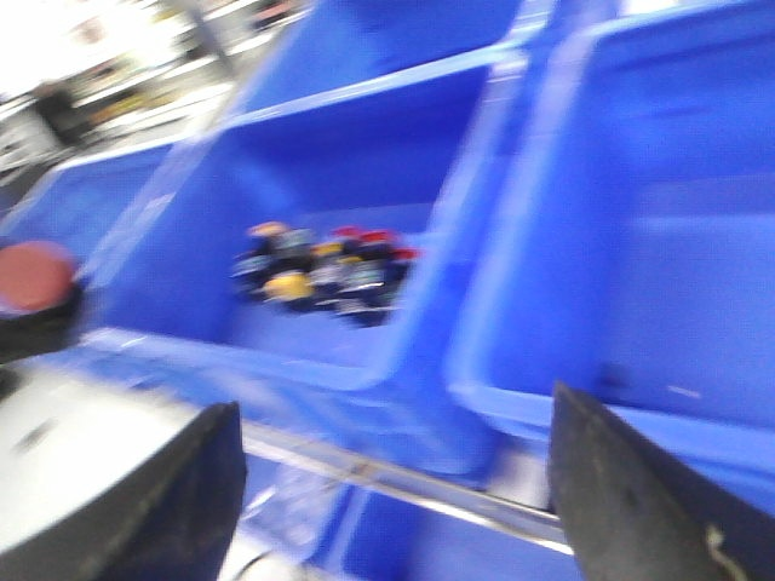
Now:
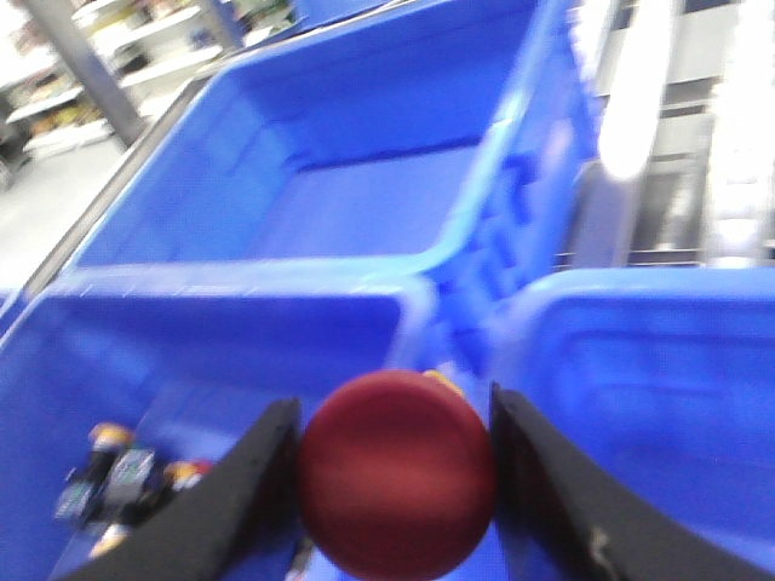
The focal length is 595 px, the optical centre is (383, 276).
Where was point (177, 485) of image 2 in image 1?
[324, 256]
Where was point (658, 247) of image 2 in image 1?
hidden
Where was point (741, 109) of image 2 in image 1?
out of view
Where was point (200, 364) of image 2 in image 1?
[336, 181]
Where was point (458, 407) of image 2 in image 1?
moved
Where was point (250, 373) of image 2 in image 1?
[376, 181]
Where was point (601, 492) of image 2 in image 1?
on the gripper
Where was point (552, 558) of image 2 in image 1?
on the gripper
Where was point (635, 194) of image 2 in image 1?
hidden
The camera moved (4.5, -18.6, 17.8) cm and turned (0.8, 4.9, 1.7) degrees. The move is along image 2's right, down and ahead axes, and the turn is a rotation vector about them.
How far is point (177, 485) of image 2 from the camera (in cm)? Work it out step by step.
Match in image 1: (324, 256)
Lens distortion: small
Without the rotation = (324, 256) rotated by (-0.8, -4.9, -1.7) degrees = (272, 267)
Disparity in y = 267 − 485 = -218 px
Pixels from centre = 267 − 276 = -9 px
Depth = (focal length × move down − pixels from centre × move ahead) / disparity = (595 × (-18.6) − (-9) × 17.8) / (-218) = (-11067 − (-160.2)) / (-218) = -10906.8 / (-218) = 50.0 cm
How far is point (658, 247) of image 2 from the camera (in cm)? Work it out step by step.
Match in image 1: hidden, so can't triangulate
Depth by eye ≈ 45.7 cm
